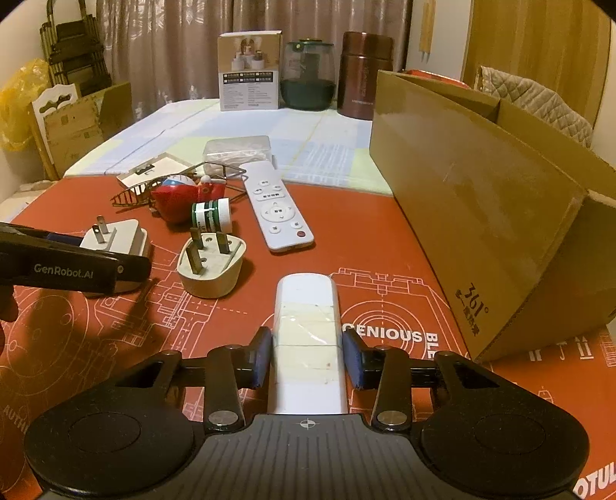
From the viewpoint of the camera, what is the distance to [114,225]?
0.665ft

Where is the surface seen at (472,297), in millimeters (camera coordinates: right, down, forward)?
(106, 20, 163)

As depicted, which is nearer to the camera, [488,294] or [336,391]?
[336,391]

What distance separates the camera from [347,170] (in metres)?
0.349

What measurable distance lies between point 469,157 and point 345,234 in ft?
0.428

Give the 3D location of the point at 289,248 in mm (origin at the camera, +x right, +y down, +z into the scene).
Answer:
(-14, -15, 233)

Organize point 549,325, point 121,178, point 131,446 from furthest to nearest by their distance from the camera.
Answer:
point 121,178
point 549,325
point 131,446

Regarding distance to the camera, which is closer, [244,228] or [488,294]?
[488,294]

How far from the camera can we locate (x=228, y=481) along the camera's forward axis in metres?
0.039

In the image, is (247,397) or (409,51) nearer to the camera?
(247,397)

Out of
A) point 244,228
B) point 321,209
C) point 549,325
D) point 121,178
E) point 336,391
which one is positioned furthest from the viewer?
point 121,178

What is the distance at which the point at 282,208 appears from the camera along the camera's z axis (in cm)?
25.9

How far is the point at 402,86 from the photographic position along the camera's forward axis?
0.781ft

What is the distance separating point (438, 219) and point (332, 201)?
122 mm

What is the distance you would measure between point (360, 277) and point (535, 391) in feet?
0.534

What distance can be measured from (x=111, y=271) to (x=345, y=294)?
0.154m

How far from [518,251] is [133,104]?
6.725ft

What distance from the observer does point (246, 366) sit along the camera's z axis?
0.296 feet

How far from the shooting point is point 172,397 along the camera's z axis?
0.222ft

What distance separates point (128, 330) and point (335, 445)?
0.177 metres

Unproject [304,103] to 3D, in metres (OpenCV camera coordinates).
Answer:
(-0.006, -0.354, 0.556)

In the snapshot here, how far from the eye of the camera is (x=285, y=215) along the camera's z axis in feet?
0.828

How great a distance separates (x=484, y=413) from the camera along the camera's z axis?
2.04 inches
